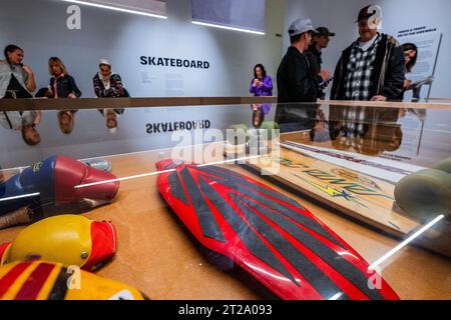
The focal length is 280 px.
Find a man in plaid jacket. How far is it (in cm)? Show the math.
Pixel: (370, 64)
Opposite edges: (362, 99), (374, 6)
Size in the image = sqrt((374 - 362)**2 + (99 - 6)**2) = 94 px
Physical size ~ 87.4 cm
Distance from the camera = focal length * physical size / size in the image = 280 * 87.4 / 94 = 260.3 cm
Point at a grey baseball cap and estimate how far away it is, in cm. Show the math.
Pixel: (301, 27)
Opposite edges: (289, 29), (312, 25)
Size in the image = sqrt((312 - 289)**2 + (29 - 25)**2) = 23 px
Physical size ~ 21.1 cm
Distance from the camera = focal length * physical size / size in the image = 280 * 21.1 / 23 = 256.9 cm
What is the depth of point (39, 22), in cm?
331.2
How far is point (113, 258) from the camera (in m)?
1.013
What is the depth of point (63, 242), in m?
0.967
